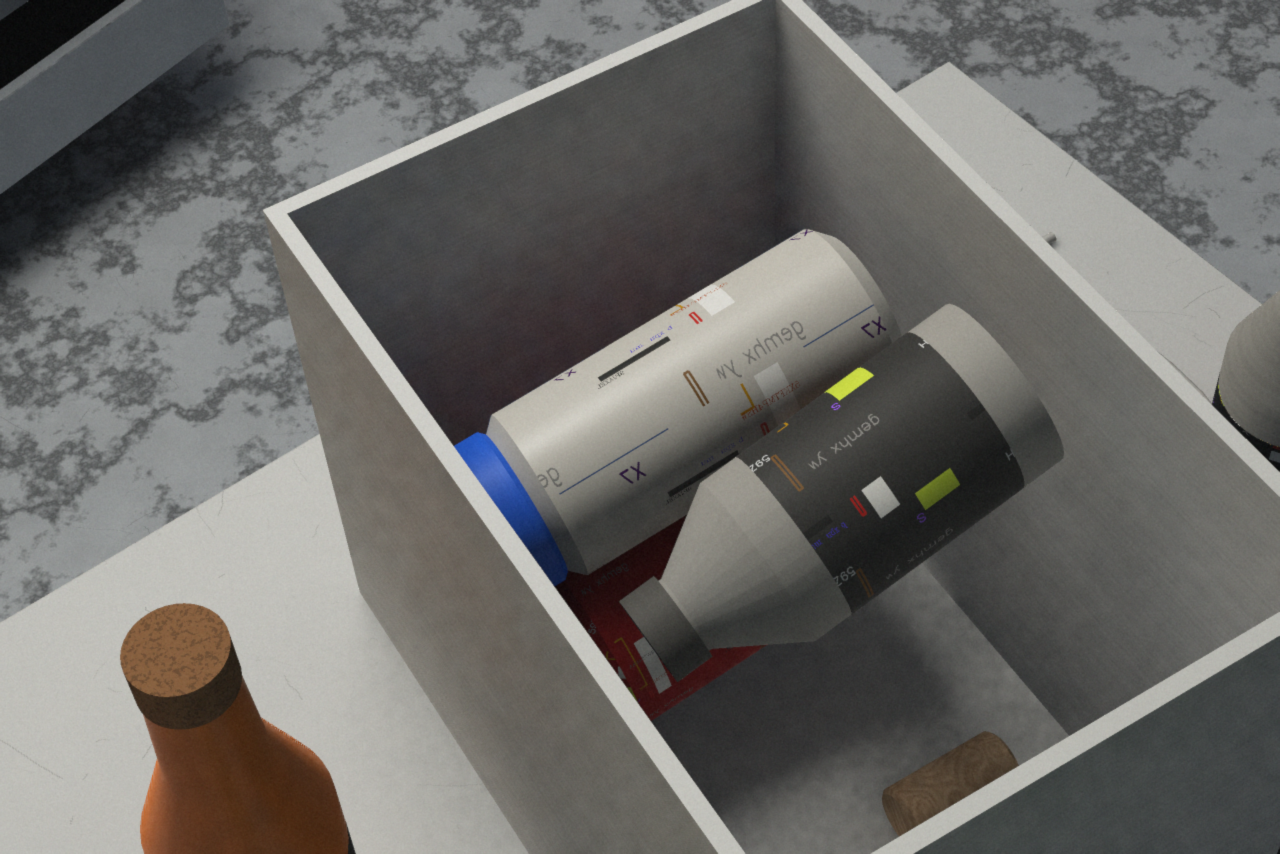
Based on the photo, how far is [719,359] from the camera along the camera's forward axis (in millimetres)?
724

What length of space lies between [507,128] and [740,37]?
93mm

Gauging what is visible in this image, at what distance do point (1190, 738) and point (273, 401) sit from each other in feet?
4.28

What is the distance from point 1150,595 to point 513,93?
1402 millimetres

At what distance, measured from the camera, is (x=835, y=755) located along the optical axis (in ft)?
2.75

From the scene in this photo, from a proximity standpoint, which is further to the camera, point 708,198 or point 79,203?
point 79,203

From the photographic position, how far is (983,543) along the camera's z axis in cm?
83.0

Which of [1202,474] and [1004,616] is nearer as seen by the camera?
[1202,474]

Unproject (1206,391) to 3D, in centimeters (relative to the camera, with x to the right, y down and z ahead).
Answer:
(23.7, -1.5, 94.1)

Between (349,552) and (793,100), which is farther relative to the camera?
(349,552)

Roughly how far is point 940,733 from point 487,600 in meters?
0.23

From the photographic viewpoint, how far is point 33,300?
6.312 ft

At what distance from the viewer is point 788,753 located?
0.84 m

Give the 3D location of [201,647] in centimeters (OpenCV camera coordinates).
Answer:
(-11.9, 6.0, 60.8)

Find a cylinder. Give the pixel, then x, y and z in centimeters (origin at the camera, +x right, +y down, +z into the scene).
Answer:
(946, 781), at (10.9, 12.7, 80.1)

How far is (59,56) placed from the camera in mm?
1818

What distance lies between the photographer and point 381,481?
75.2cm

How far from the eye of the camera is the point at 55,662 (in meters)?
0.88
